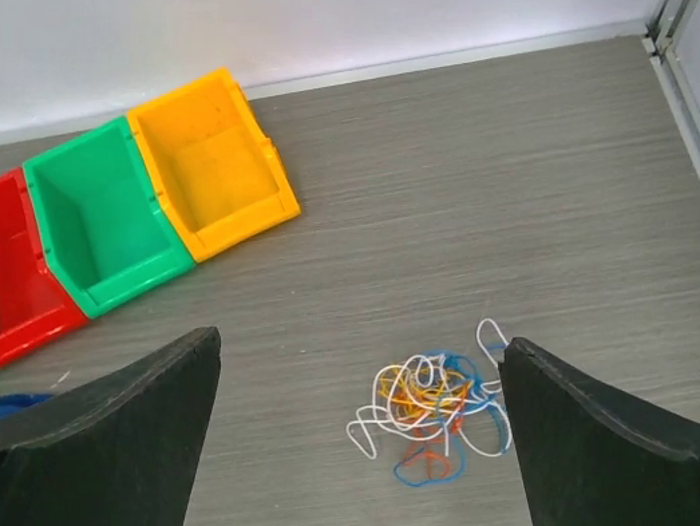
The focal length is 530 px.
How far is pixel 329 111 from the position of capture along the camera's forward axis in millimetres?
629

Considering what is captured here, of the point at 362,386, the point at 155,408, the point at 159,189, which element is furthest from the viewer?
the point at 159,189

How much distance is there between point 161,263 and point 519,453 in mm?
464

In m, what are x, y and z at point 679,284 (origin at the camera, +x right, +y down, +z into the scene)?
(0.308, 0.020, 0.475)

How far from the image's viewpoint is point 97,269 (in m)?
0.577

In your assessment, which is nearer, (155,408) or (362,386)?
(155,408)

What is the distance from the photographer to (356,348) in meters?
0.500

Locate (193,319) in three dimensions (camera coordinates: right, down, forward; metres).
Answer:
(-0.161, 0.058, 0.542)

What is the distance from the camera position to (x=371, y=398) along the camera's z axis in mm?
478

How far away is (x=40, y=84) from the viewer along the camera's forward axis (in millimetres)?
663

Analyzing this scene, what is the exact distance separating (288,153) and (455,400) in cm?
33.5

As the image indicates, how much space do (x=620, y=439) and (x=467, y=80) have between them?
1.957ft

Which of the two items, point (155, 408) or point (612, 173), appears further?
point (612, 173)

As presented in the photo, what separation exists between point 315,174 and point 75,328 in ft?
1.001

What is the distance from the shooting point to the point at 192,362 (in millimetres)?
129

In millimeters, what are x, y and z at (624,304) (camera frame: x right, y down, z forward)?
(256, 39, 476)

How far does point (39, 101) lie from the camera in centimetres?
68.7

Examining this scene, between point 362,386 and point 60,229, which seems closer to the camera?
point 362,386

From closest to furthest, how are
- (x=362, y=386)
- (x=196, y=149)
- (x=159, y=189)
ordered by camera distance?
(x=362, y=386) → (x=159, y=189) → (x=196, y=149)

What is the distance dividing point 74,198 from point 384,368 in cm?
40.8

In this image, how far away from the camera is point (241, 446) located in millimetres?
479

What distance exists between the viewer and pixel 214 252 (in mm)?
539

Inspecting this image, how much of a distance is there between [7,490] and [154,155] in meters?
0.533
